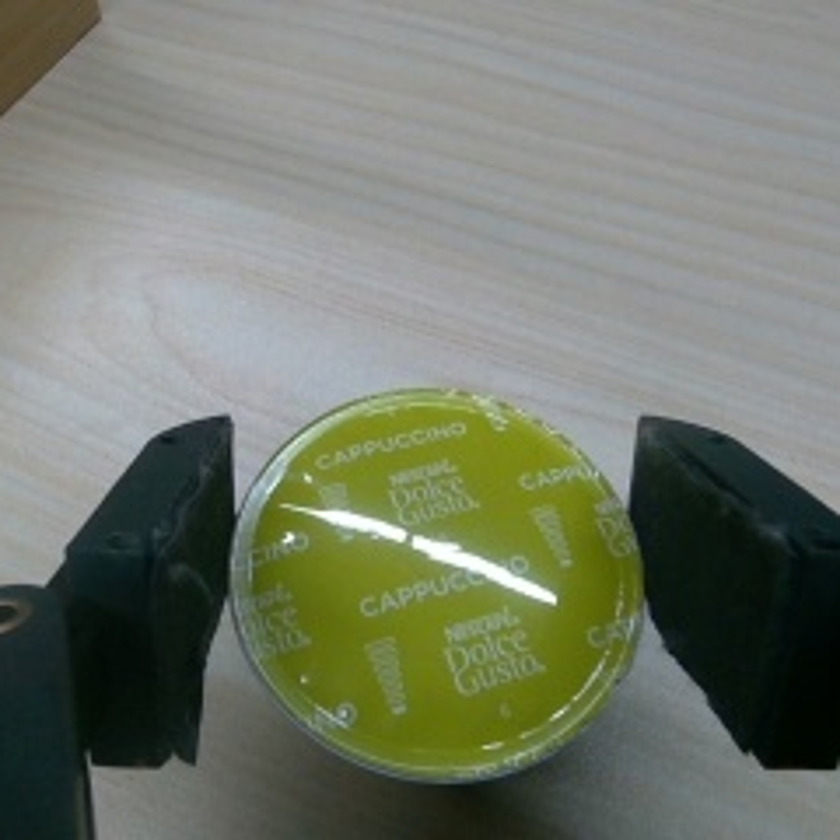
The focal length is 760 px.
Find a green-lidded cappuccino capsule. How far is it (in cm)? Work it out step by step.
Location: (435, 558)
Opposite edges: (293, 442), (580, 729)
Span in pixels = sqrt((580 - 293)^2 + (729 - 442)^2) = 406 px
Physical span ≈ 4.3 cm
Distance = focal length * physical span / span in pixels = 760 * 4.3 / 406 = 8.0 cm
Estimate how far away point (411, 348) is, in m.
0.158
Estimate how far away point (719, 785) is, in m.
0.113
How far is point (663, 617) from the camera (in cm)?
8.7
